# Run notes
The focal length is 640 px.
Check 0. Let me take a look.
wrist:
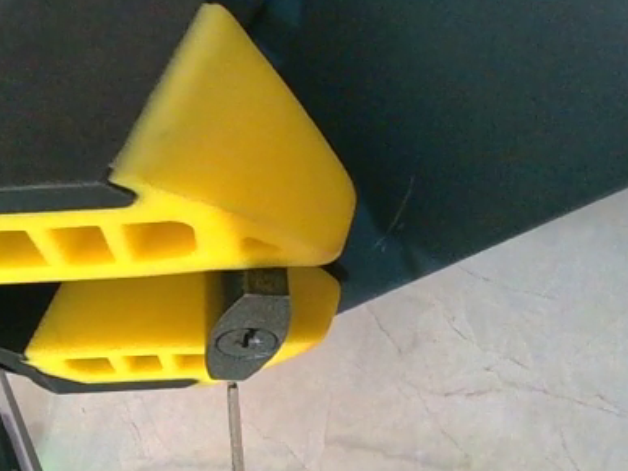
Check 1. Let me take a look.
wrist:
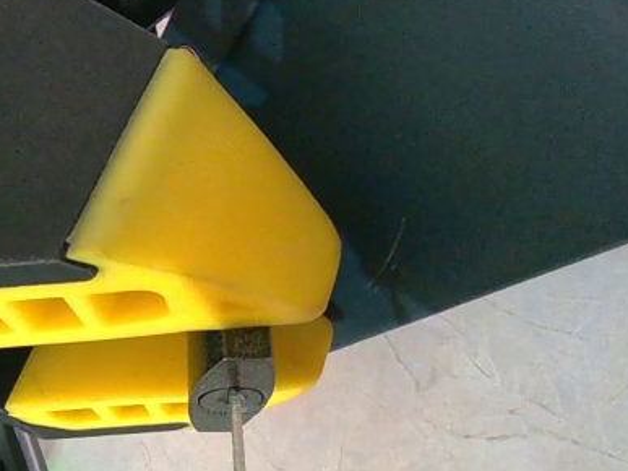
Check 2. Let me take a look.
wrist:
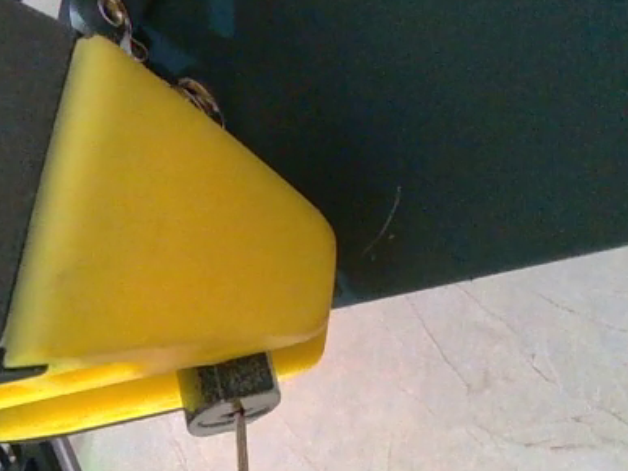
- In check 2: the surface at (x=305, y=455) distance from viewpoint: 281 mm
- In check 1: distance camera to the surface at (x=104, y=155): 83 mm
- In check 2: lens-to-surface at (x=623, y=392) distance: 206 mm
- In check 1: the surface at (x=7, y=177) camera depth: 80 mm
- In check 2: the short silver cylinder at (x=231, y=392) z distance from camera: 83 mm
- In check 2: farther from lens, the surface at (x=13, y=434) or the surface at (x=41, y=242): the surface at (x=13, y=434)
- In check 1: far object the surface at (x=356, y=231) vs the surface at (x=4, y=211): the surface at (x=356, y=231)
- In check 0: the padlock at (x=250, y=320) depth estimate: 110 mm
